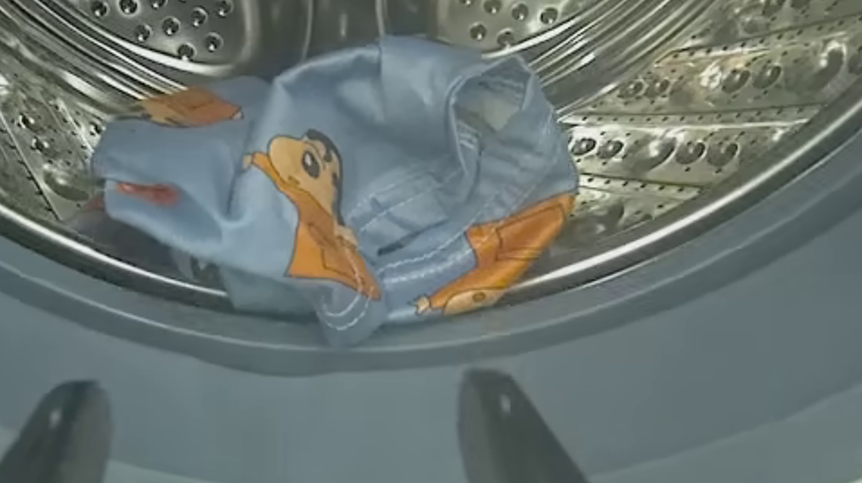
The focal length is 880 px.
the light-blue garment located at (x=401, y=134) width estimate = 7.4cm.
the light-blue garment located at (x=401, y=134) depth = 22.8cm.
